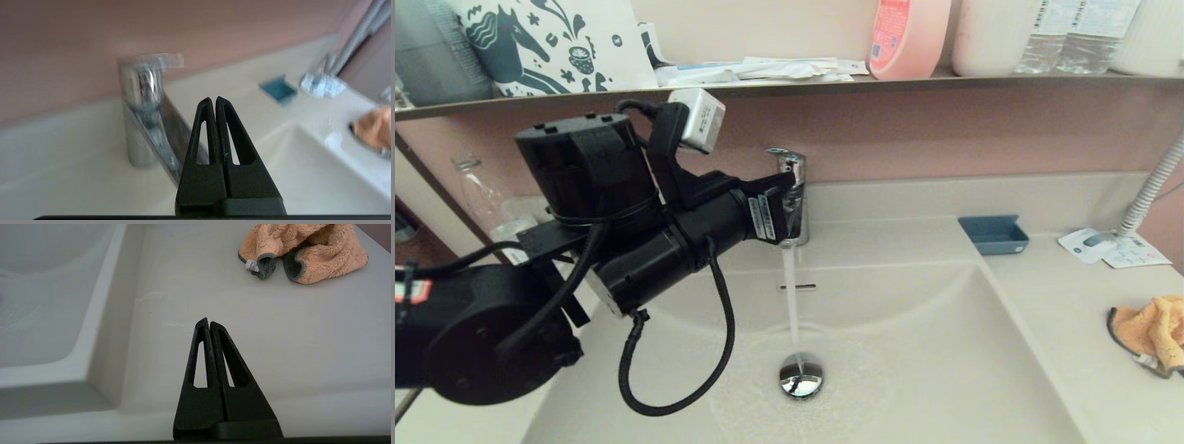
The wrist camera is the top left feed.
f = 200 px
**Question:** Is the camera closer to the surface at column 343, row 99 than to the surface at column 345, row 209? Answer in JSON.
**Answer:** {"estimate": false}

**Question:** What's the length of the vector from the surface at column 314, row 141 to the faucet at column 143, row 92? Use centimetres. Round it. Answer in JSON.
**Answer:** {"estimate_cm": 34}

**Question:** Depth-wise, the surface at column 29, row 151 or the faucet at column 143, row 92: which comes first? Answer in JSON.
**Answer:** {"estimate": "faucet at column 143, row 92"}

**Question:** Checking: how far is the surface at column 314, row 141 from my camera right now? Use centimetres. Round it. Answer in JSON.
**Answer:** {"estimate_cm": 38}

